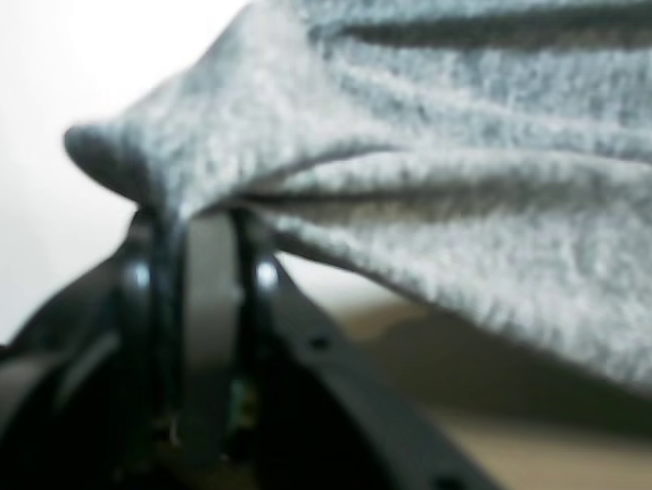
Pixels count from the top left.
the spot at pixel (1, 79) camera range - 234 mm
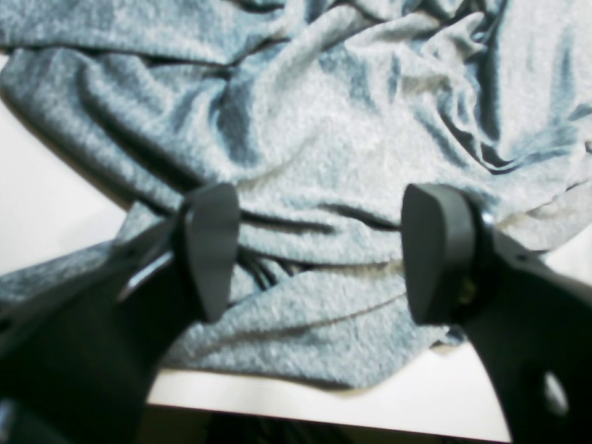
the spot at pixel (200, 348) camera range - 179 mm
